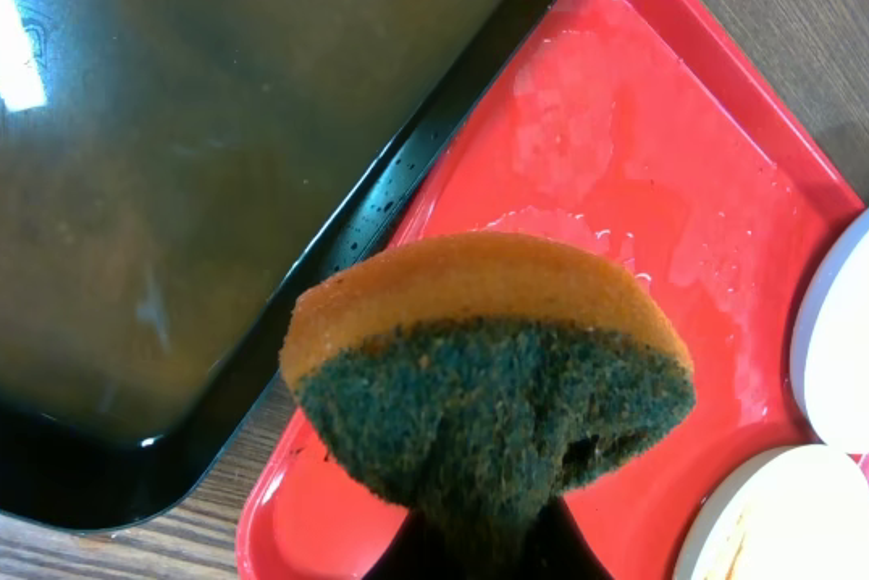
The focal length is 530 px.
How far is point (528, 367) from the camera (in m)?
0.066
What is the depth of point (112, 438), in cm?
16.4
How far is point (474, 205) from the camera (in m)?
0.209
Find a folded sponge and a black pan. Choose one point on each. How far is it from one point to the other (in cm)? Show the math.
Folded sponge: pixel (490, 378), depth ≈ 6.6 cm
Black pan: pixel (138, 239), depth ≈ 15.9 cm
Difference across the image ≈ 11.2 cm
Depth difference = 15.9 - 6.6 = 9.3 cm
Straight-line distance = √(difference across the image² + depth difference²) = √(11.2² + 9.3²) = 14.6 cm
